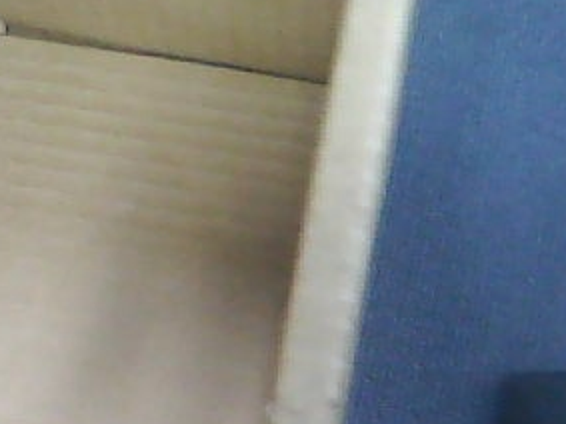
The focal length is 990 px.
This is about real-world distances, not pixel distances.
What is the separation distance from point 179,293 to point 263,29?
84 millimetres

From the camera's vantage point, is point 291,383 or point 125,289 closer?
point 291,383

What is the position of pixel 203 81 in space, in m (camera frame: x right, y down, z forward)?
(-0.026, -0.043, 0.323)

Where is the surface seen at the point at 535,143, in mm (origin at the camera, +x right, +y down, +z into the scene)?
(91, -26, 376)

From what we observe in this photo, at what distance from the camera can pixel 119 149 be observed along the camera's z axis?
0.315 meters

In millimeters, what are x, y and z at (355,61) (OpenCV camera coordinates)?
(6, -13, 88)

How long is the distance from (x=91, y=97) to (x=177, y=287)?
71 mm

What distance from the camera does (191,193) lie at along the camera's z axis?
0.311 meters

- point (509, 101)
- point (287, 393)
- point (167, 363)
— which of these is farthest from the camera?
point (509, 101)

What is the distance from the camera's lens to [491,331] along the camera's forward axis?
13.76 inches

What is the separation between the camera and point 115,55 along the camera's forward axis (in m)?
0.325

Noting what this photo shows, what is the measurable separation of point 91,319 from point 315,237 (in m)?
0.224

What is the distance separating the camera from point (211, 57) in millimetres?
318

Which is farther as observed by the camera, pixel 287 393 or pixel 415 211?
pixel 415 211

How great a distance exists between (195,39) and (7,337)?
0.358 ft

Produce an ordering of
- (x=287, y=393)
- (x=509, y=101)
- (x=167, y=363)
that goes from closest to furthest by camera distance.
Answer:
(x=287, y=393) < (x=167, y=363) < (x=509, y=101)

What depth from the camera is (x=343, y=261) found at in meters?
0.083

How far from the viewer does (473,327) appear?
0.349m

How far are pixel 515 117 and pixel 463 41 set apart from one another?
36 millimetres

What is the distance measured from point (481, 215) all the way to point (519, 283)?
0.028 meters

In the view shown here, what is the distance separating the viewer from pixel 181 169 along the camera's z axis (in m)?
0.313

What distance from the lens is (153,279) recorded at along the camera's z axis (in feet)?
0.990

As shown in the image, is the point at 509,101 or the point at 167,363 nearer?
the point at 167,363
